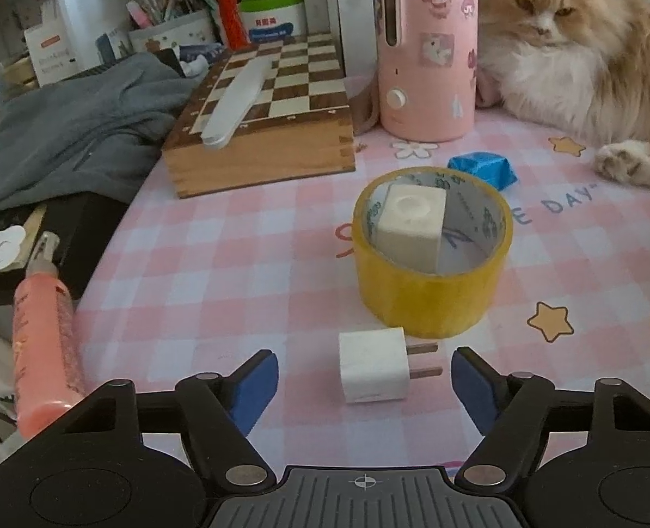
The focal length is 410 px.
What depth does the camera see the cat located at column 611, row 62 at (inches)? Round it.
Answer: Somewhere near 11 in.
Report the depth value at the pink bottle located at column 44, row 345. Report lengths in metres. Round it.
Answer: Depth: 0.18 m.
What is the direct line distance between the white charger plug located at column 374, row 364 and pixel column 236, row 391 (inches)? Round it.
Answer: approx 3 in
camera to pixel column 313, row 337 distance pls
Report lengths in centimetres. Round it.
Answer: About 21 cm.
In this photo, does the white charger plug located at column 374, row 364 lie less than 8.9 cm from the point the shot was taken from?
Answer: No
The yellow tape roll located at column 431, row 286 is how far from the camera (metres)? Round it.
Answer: The depth is 0.17 m.
